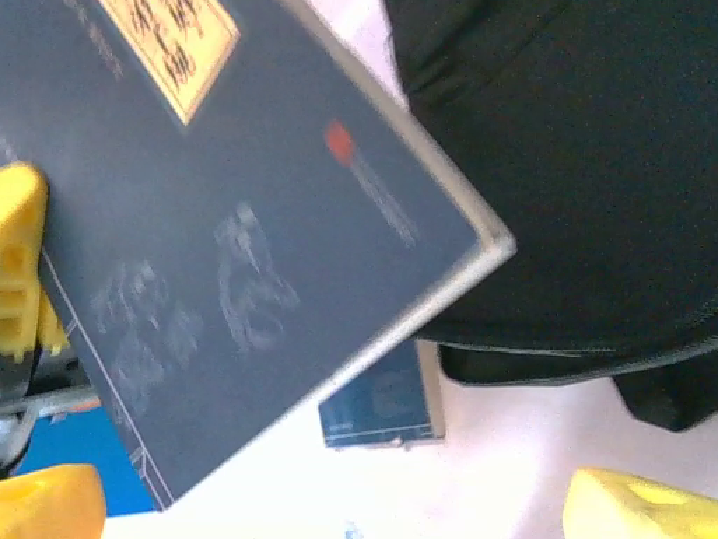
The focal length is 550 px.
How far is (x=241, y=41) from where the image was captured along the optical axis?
0.424ft

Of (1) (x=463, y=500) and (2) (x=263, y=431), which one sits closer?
(2) (x=263, y=431)

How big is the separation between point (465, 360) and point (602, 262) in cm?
6.8

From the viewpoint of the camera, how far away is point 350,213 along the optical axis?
0.381ft

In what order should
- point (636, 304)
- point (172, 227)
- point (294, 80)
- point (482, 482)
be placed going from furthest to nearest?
point (482, 482) → point (636, 304) → point (172, 227) → point (294, 80)

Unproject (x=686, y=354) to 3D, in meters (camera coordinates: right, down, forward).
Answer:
(0.095, 0.025, 0.164)

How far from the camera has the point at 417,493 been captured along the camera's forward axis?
0.40 meters

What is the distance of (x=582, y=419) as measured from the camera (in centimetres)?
27.4

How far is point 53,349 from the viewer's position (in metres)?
0.20

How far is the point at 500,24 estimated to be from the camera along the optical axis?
0.28 meters

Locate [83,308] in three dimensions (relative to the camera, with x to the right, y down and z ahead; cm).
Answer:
(-9.0, 1.3, 17.4)

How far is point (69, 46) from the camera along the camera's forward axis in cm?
16.9

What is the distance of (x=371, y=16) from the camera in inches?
19.41

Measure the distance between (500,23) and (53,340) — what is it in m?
0.25

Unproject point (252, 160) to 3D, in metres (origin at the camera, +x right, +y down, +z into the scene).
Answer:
(-0.025, -0.026, 0.130)

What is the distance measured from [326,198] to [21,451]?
19.2 cm

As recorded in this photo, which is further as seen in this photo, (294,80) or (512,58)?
(512,58)

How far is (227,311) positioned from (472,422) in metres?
0.25

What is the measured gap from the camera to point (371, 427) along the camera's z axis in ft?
1.46

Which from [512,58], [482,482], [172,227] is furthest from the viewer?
[482,482]

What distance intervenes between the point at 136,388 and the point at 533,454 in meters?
0.23

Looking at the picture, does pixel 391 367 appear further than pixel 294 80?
Yes

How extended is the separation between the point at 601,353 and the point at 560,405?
11.6 centimetres
